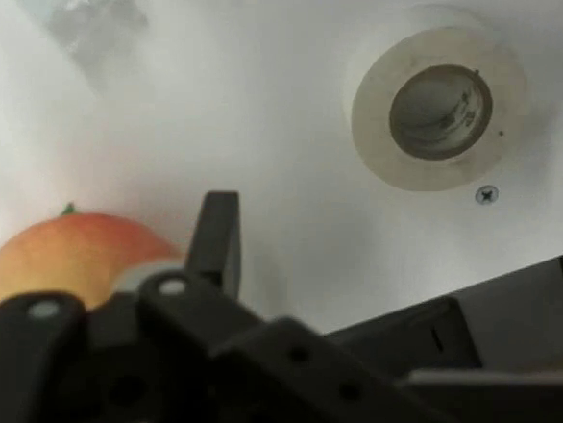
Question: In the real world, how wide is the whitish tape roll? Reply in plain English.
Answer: The whitish tape roll: about 2.2 in.

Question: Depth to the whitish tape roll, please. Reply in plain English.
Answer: Close to 8.7 in.

